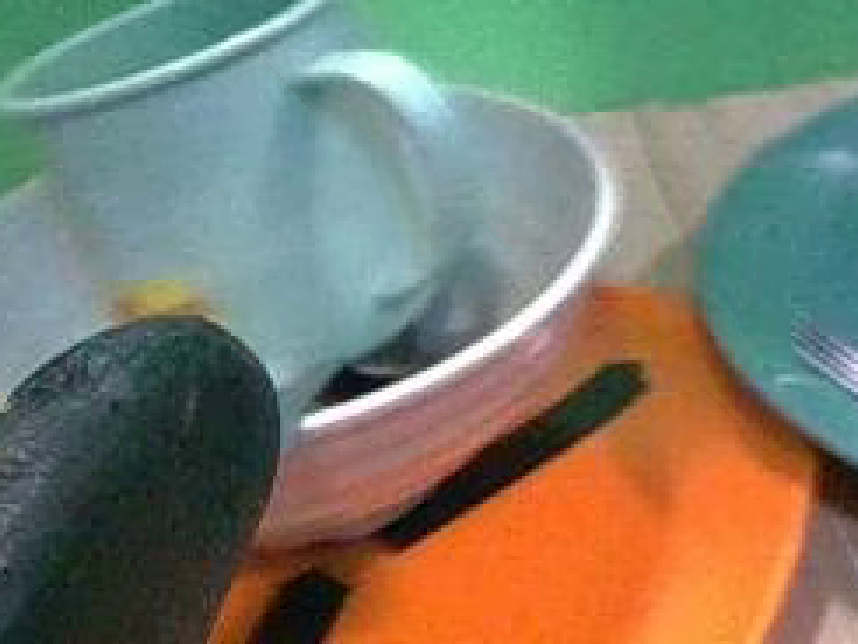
**Question:** What does the pale green mug measure across? Use millimetres.
**Answer:** Edge to edge, the pale green mug spans 85 millimeters.

**Question:** Give me the range from the camera to the white bowl. Use millimetres.
**Answer:** Looking through the camera, the white bowl is about 330 millimeters away.

